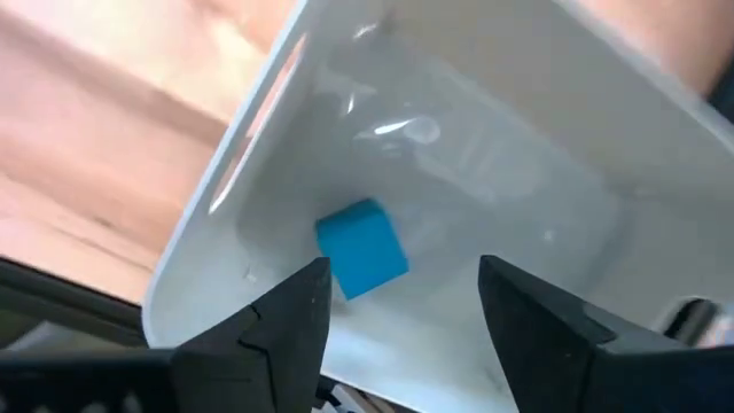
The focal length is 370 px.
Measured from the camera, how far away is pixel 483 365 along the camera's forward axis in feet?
0.674

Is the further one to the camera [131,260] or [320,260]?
[131,260]

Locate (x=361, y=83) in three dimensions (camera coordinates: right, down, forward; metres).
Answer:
(-0.005, -0.056, 0.167)

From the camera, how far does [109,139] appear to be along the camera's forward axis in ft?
0.513

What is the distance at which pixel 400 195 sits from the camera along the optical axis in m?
0.182

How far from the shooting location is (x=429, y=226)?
0.188 metres

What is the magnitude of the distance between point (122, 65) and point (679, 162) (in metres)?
0.223

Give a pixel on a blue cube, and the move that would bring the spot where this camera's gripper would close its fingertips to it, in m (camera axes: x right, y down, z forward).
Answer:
[361, 249], offset (-0.015, -0.002, 0.039)

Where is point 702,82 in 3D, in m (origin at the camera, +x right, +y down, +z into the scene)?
(0.180, -0.068, 0.202)

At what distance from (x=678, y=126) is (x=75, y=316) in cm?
25.3

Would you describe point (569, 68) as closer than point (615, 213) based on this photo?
Yes

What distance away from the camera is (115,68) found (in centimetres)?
15.1

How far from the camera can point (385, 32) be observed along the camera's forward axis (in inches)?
6.48

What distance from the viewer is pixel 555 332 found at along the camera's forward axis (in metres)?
0.068

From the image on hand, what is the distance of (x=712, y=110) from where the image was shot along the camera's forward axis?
194mm

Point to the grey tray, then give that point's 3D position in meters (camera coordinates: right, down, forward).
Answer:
[551,172], at (0.092, -0.018, 0.193)

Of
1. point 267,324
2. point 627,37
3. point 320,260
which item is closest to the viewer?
point 267,324

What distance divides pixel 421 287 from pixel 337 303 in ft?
0.145

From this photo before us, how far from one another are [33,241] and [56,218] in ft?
0.047
